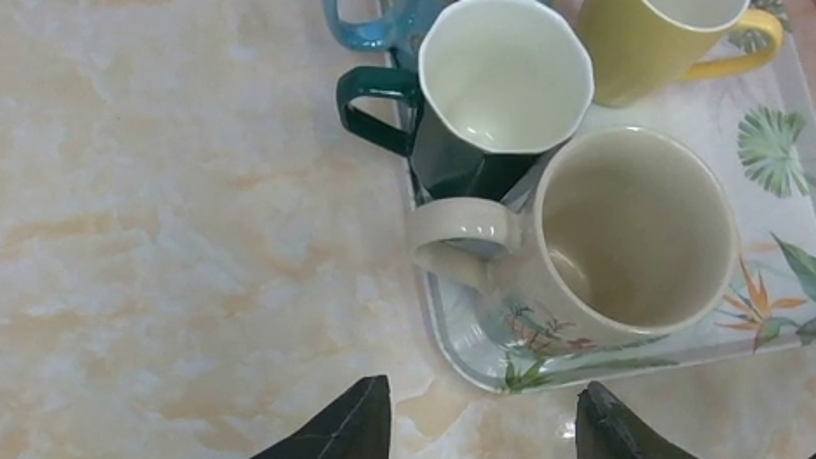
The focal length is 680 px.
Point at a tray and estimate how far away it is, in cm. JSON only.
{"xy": [797, 292], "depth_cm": 46.7}
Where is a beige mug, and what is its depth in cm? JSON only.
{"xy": [618, 253], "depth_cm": 36.9}
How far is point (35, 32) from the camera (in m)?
0.381
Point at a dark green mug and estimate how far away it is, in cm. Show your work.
Pixel: (497, 93)
Endpoints: (397, 153), (574, 35)
Size in pixels = sqrt((574 - 397)^2 + (153 - 35)^2) = 213 px
True size ≈ 11.2 cm
Distance from the camera = focal length * true size / size in pixels = 680 * 11.2 / 213 = 35.8 cm
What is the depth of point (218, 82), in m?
0.402
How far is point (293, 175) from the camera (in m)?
0.400
